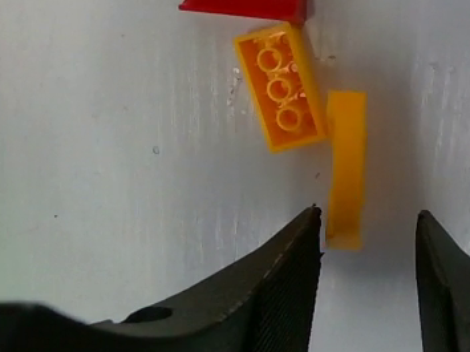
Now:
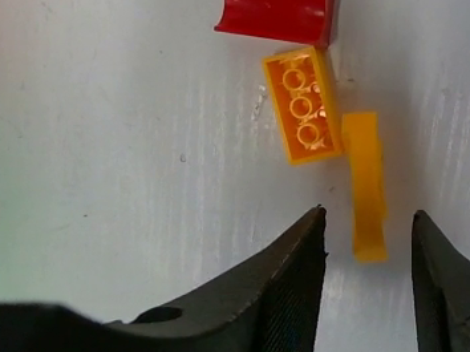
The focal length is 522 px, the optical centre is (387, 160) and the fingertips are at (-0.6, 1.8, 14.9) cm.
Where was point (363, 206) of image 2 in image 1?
[351, 192]
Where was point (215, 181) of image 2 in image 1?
[192, 172]
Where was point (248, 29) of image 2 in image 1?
[217, 7]
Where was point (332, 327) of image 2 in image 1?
[326, 318]
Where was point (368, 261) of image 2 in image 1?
[356, 248]
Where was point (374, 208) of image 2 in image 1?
[363, 194]
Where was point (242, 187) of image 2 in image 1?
[222, 178]
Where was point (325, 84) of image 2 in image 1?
[304, 63]
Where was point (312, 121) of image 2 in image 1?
[292, 104]
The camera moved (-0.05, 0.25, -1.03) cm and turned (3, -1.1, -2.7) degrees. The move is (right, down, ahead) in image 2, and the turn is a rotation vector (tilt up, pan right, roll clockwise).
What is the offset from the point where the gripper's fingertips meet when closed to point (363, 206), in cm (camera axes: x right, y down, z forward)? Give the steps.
In image 1: (351, 192)
Lens distortion: small
Without the rotation = (351, 192) rotated by (-3, 1.1, 2.7) degrees = (359, 218)
Shift in y = 218 - 206 = 12 px
Pixels from centre = 218 - 160 = 58 px
Depth = (focal length × move down - pixels from centre × move ahead) / shift = (522 × 0.25 - 58 × (-1.03)) / 12 = (130.5 - (-59.74)) / 12 = 190.24 / 12 = 15.9 cm
Right of the camera = (x - centre x) × depth / focal length = (363 - 387) × 15.9 / 522 = -0.7 cm
Down from the camera = (y - centre y) × depth / focal length = (206 - 160) × 15.9 / 522 = 1.4 cm
From the fingertips = (right, down, depth) - fingertips = (-0.7, 1.4, 15.9) - (-0.6, 1.8, 14.9) = (-0.1, -0.4, 1.0) cm
Would the fingertips close on that exact spot? maybe
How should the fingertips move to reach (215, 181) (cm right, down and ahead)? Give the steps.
In image 1: (192, 172)
Lens distortion: small
Without the rotation = (192, 172) rotated by (-3, 1.1, 2.7) degrees = (202, 190)
Shift in x = 202 - 215 = -13 px
Pixels from centre = 202 - 387 = -185 px
Depth = (focal length × move right - pixels from centre × move ahead) / shift = (522 × (-0.05) - (-185) × (-1.03)) / (-13) = (-26.1 - 190.55) / (-13) = -216.65 / (-13) = 16.7 cm
Right of the camera = (x - centre x) × depth / focal length = (215 - 387) × 16.7 / 522 = -5.5 cm
Down from the camera = (y - centre y) × depth / focal length = (181 - 160) × 16.7 / 522 = 0.7 cm
From the fingertips = (right, down, depth) - fingertips = (-5.5, 0.7, 16.7) - (-0.6, 1.8, 14.9) = (-4.9, -1.1, 1.8) cm
Would the fingertips close on that exact spot? no
